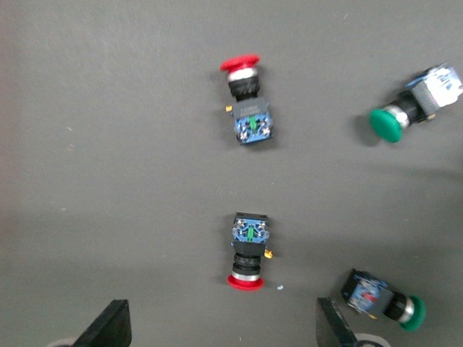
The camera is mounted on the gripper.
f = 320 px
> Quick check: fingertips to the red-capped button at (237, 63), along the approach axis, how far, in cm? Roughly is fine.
14
